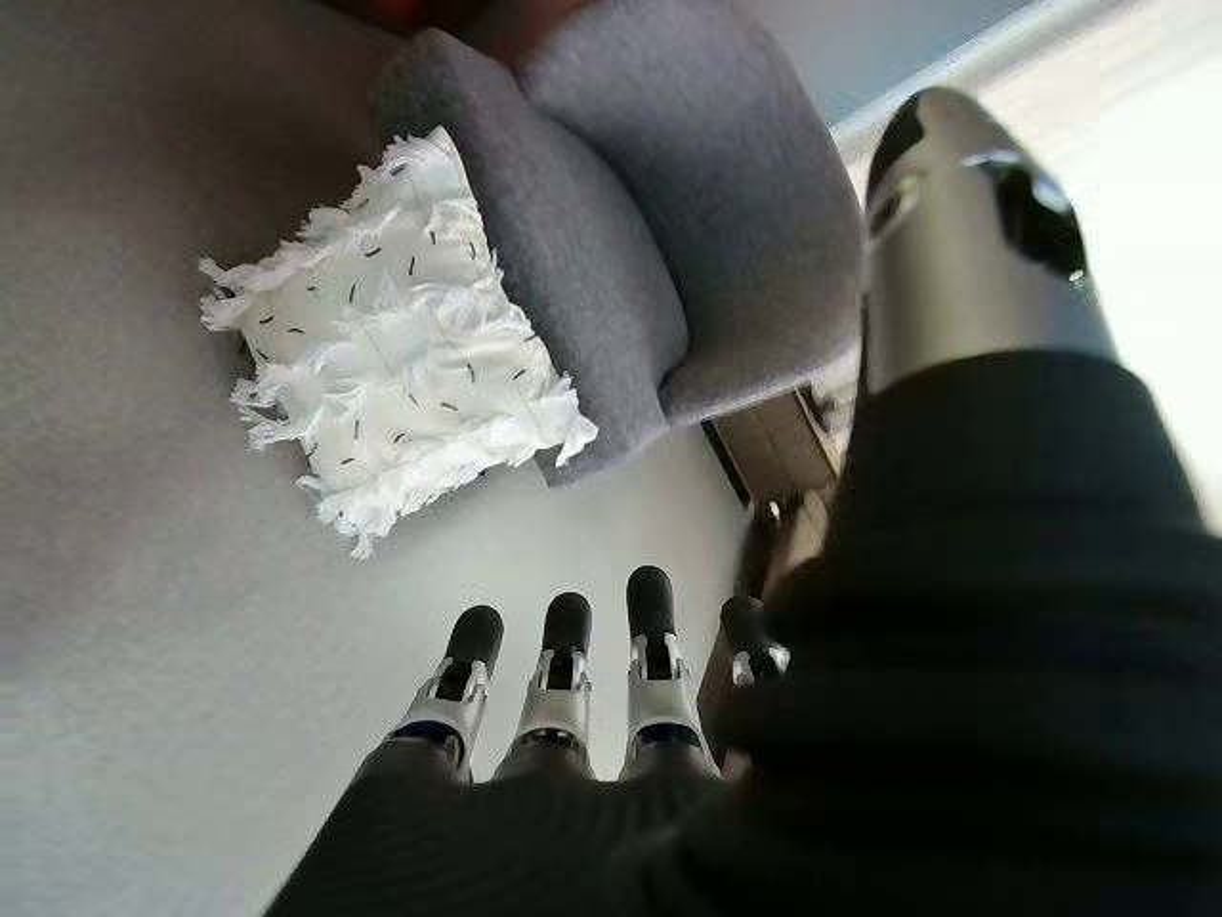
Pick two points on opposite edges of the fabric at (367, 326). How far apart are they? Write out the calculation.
Physical size ≈ 38.7 cm
Edge pixels: (311, 213), (449, 490)
Apparent size = sqrt((449 - 311)^2 + (490 - 213)^2) = 309 px
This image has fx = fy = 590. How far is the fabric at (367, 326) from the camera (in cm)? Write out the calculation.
Depth = focal length * physical size / apparent size = 590 * 38.7 / 309 = 73.9 cm
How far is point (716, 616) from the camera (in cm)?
179.2
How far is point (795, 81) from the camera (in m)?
1.152
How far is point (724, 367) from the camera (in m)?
0.973
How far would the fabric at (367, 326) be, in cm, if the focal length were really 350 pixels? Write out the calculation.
Depth = focal length * physical size / apparent size = 350 * 38.7 / 309 = 43.8 cm
